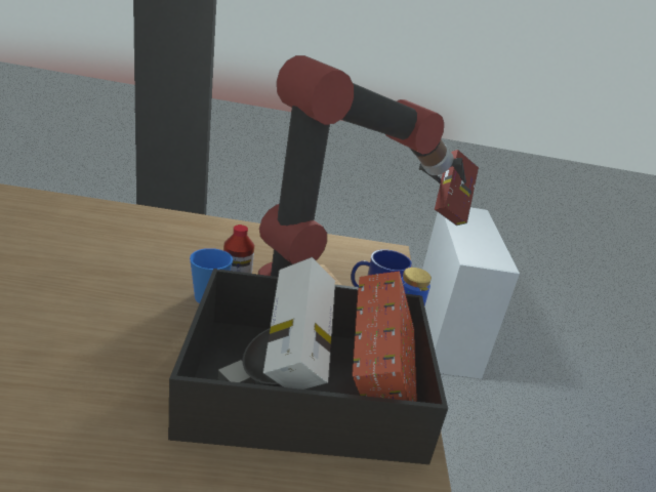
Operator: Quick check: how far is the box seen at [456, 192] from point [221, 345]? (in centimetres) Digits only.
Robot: 76.2
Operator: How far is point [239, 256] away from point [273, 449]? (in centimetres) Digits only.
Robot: 44.5
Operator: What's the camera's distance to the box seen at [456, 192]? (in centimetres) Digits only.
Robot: 146.1
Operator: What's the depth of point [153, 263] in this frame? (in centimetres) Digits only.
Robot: 125.0
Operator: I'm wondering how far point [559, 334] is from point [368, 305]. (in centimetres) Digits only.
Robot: 213.2
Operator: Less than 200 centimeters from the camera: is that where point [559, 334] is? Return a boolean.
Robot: false
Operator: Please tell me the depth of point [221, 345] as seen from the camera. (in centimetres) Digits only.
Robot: 103.5
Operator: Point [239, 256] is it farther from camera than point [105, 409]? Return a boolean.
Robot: true
